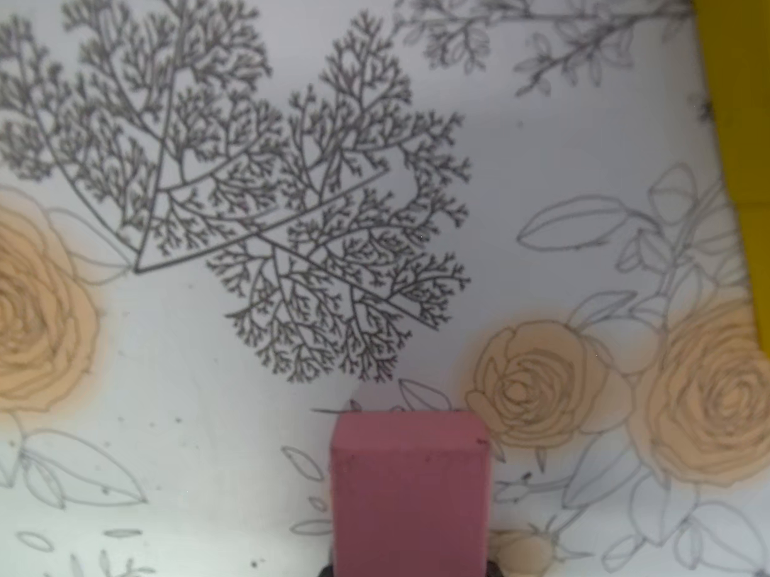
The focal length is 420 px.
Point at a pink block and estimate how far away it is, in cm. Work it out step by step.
Position in the image: (409, 461)
Edge pixels: (334, 566), (485, 566)
Apparent size = 485 - 334 = 151 px
Physical size ≈ 2.8 cm
Distance = focal length · physical size / apparent size = 420 · 2.8 / 151 = 7.8 cm
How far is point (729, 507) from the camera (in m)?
0.097
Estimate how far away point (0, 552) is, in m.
0.093
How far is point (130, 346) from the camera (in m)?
0.082
